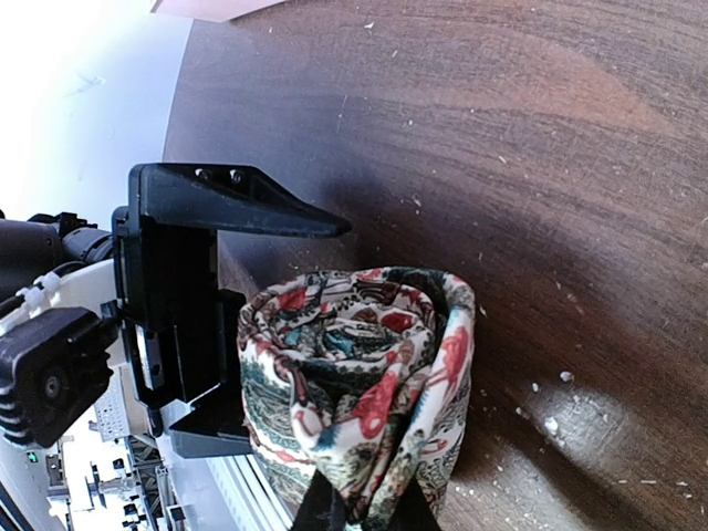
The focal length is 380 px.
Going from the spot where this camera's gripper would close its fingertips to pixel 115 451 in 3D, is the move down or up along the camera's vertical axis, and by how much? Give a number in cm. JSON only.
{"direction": "down", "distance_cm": 170.1}

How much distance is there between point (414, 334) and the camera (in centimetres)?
9.6

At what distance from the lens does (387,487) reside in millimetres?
66

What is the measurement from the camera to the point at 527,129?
0.096 meters

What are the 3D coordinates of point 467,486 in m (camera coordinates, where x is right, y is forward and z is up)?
(0.037, 0.110, -0.077)

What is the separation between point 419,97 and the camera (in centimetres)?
12.7

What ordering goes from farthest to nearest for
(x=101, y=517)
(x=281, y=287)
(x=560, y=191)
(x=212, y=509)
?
(x=101, y=517)
(x=212, y=509)
(x=281, y=287)
(x=560, y=191)

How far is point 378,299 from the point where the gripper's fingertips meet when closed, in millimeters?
48

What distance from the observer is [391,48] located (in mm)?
137

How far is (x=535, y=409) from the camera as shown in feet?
0.307

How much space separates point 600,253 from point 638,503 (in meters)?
0.069

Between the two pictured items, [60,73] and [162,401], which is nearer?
[162,401]

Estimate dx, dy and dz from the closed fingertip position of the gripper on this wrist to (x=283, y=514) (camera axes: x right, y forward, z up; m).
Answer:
(-0.054, 0.125, -0.120)

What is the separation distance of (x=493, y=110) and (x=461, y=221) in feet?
0.121

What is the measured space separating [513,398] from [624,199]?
0.209ft

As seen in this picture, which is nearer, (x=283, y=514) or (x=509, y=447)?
(x=509, y=447)

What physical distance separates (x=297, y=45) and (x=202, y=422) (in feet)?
0.698

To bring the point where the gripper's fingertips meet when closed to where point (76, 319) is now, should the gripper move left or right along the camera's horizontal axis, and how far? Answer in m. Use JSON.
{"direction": "left", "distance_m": 0.096}

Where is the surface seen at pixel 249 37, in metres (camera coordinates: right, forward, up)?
(-0.090, 0.260, 0.185)

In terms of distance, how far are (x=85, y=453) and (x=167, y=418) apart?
10.819ft

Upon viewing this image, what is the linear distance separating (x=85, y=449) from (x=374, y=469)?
3909mm

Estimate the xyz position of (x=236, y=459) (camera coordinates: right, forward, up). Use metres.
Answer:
(-0.106, 0.280, -0.168)

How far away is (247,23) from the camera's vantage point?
0.875 feet

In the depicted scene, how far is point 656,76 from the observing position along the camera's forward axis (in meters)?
0.065

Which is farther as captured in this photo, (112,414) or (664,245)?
(112,414)

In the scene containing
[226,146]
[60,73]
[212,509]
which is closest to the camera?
[226,146]

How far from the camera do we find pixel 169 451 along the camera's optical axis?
567 mm
